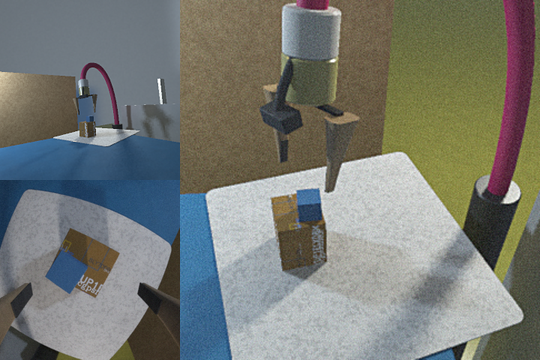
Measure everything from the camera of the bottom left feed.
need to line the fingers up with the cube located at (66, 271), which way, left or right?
Left.
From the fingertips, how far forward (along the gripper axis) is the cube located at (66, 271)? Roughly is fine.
~0.02 meters.
